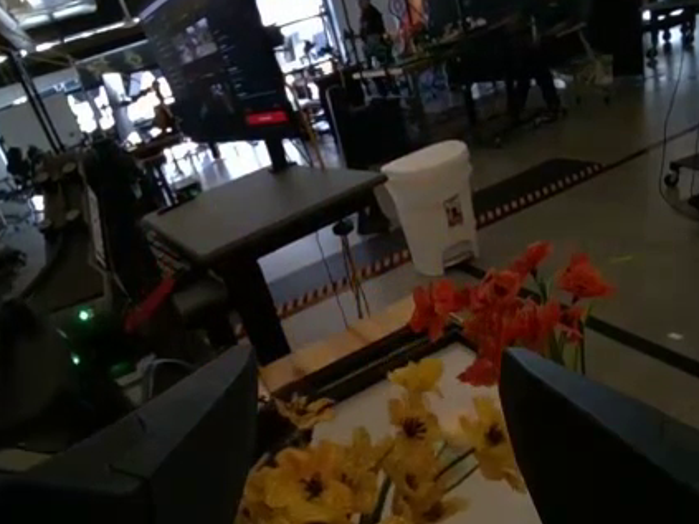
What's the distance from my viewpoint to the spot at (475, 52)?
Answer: approximately 452.9 cm
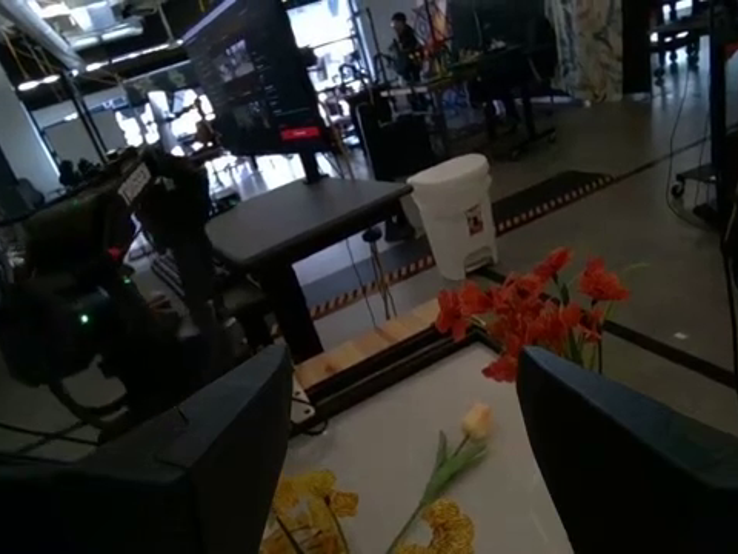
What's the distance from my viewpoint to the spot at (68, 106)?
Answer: approximately 449.9 cm
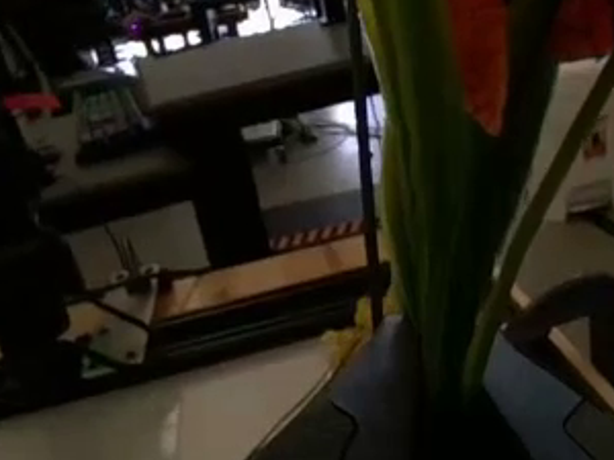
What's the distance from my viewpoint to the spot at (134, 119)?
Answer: approximately 103.4 cm
